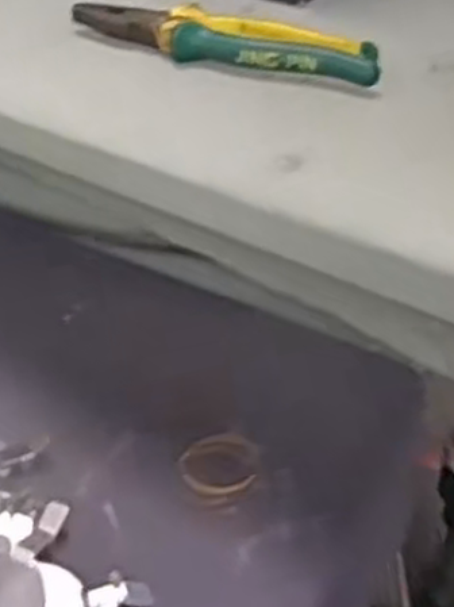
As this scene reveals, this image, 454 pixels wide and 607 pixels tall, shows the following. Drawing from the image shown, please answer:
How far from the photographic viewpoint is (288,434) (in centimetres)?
60.7

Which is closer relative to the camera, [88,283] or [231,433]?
[231,433]

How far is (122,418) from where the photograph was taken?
2.039 ft

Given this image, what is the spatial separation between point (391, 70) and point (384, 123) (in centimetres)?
7.2

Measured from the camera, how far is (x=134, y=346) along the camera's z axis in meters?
0.67

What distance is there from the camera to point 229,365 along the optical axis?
0.66 metres

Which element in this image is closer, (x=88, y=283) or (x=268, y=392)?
(x=268, y=392)

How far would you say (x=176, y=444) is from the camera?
602 mm

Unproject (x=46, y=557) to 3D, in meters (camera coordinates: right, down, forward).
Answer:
(-0.093, 0.128, 0.524)

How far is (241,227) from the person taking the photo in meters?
0.49

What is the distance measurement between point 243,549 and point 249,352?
0.15m

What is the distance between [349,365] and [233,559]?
157 mm

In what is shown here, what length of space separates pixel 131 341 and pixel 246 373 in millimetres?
82

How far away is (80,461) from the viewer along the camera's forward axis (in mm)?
577

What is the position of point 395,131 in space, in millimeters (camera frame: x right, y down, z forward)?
(90, -92, 531)

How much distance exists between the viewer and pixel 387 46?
0.63 metres

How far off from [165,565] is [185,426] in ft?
0.34

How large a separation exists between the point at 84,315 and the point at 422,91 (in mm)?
276

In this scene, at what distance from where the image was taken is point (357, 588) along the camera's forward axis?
560 millimetres

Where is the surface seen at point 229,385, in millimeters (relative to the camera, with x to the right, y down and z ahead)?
(0, 50, 642)
